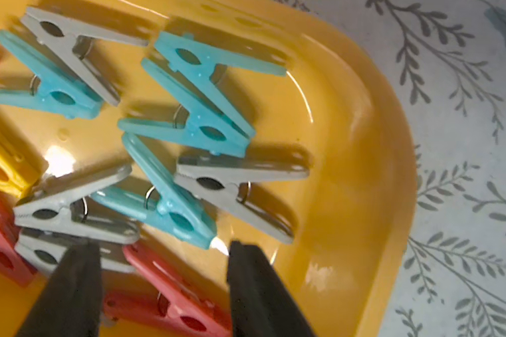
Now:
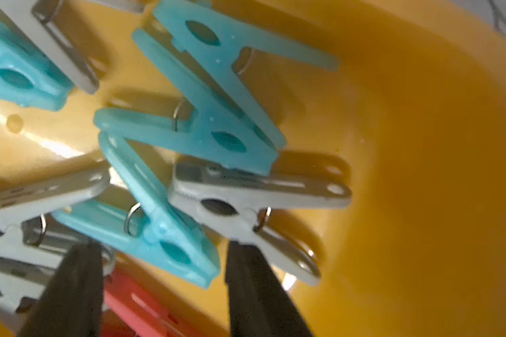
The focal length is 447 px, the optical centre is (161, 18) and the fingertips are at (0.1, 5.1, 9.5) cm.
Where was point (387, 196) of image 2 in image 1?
[335, 169]
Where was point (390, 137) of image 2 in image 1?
[330, 122]
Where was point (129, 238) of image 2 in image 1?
[147, 212]
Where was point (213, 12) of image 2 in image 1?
[194, 41]
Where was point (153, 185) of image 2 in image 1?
[161, 170]
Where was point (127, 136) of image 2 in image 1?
[142, 134]
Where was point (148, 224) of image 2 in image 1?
[160, 200]
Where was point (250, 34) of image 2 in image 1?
[220, 54]
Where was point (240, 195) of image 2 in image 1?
[225, 173]
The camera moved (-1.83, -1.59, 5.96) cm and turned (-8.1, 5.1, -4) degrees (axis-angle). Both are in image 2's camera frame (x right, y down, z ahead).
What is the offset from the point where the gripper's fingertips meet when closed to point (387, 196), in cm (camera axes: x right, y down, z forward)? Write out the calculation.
Match in image 1: (335, 169)
Lens distortion: small
Corrected for the turn = (335, 169) rotated by (8.1, -5.1, 4) degrees = (277, 108)
Shift in x = 277 - 387 = -110 px
Pixels from centre = 277 - 161 = 116 px
Depth = (focal length * move right - pixels from centre * move ahead) / shift = (447 * (-1.83) - 116 * 5.96) / (-110) = (-818.01 - 691.36) / (-110) = -1509.37 / (-110) = 13.7 cm
Right of the camera: about 6.9 cm
Down from the camera: about 5.1 cm
From the fingertips = (right, down, depth) - fingertips = (6.9, 5.1, 13.7) - (0.1, 5.1, 9.5) = (6.8, 0.0, 4.2) cm
Between the fingers? no
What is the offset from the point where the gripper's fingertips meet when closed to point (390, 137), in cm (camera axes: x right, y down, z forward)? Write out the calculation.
Match in image 1: (330, 122)
Lens distortion: small
Corrected for the turn = (330, 122) rotated by (8.1, -5.1, 4) degrees = (277, 65)
Shift in x = 277 - 390 = -113 px
Pixels from centre = 277 - 161 = 116 px
Depth = (focal length * move right - pixels from centre * move ahead) / shift = (447 * (-1.83) - 116 * 5.96) / (-113) = (-818.01 - 691.36) / (-113) = -1509.37 / (-113) = 13.4 cm
Right of the camera: about 6.9 cm
Down from the camera: about 3.3 cm
From the fingertips = (right, down, depth) - fingertips = (6.9, 3.3, 13.4) - (0.1, 5.1, 9.5) = (6.8, -1.8, 3.9) cm
Between the fingers? no
